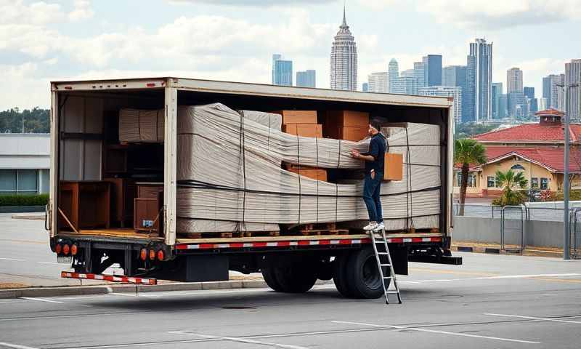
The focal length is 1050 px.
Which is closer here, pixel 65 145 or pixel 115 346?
pixel 115 346

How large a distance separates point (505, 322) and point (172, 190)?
4951 millimetres

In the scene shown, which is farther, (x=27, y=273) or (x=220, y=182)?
(x=27, y=273)

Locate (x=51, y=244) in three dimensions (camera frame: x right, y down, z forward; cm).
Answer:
(-375, 110, 1648)

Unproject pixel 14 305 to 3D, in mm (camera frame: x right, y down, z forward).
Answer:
(-4233, 1997, 16109)

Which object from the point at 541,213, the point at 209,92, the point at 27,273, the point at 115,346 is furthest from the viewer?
the point at 541,213

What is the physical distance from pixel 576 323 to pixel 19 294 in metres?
8.85

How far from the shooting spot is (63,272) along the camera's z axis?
53.5ft

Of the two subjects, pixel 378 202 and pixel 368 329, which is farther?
pixel 378 202

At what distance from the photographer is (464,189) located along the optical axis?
51406 mm

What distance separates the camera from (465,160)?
54344 mm

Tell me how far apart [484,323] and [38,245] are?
22032 mm

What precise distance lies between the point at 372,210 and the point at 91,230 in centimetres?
456

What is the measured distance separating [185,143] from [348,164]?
3.32 meters

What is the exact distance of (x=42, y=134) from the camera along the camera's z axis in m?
77.8

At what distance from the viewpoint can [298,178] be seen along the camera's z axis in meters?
16.8

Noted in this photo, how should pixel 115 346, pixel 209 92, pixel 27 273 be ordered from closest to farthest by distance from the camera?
pixel 115 346, pixel 209 92, pixel 27 273

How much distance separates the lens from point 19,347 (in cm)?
1150

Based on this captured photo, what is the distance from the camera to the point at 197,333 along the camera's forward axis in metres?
12.8

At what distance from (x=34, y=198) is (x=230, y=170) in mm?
56638

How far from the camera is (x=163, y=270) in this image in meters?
15.5

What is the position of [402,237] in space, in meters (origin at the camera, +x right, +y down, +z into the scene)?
(1.93, 1.08, 18.11)

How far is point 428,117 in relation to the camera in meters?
19.4
